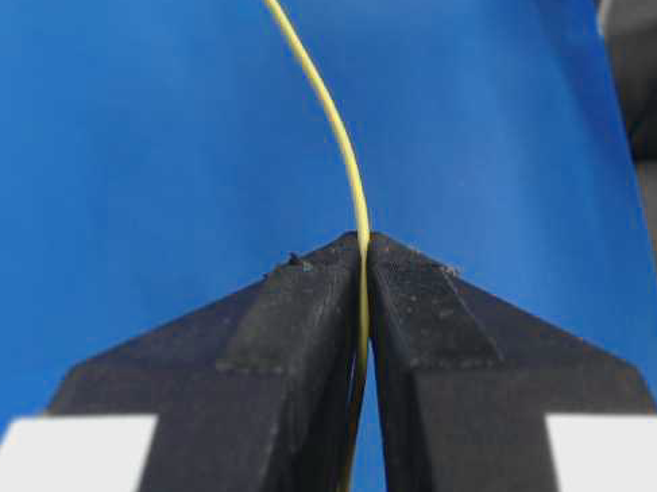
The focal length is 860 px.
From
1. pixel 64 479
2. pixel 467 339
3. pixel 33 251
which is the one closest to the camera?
pixel 64 479

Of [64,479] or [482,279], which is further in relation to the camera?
[482,279]

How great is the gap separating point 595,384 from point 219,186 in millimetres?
225

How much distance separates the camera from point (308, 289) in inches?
4.36

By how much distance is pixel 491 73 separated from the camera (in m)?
0.322

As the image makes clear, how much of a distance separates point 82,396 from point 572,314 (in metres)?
0.262

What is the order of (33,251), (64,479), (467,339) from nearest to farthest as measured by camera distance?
(64,479) → (467,339) → (33,251)

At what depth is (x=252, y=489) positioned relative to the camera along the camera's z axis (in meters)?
0.063

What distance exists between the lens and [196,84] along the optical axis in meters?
0.292

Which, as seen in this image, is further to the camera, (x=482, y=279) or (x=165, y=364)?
(x=482, y=279)

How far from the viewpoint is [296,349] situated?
84 mm

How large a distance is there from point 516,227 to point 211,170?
112 mm

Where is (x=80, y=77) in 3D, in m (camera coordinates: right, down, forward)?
(-0.081, -0.055, 0.282)

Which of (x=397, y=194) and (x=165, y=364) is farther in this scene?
(x=397, y=194)

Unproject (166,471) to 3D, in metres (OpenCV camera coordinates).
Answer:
(-0.012, 0.017, 0.065)

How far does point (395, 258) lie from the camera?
0.136 m

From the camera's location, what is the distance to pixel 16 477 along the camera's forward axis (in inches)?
2.57

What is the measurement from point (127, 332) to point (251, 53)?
0.344 feet

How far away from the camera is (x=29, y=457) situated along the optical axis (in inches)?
2.64

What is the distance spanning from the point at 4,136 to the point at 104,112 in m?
0.032

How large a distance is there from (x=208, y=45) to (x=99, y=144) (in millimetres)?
52

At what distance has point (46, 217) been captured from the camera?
27.5cm

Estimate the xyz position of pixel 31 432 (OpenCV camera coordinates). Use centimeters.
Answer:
(-2.4, 1.5, 6.9)
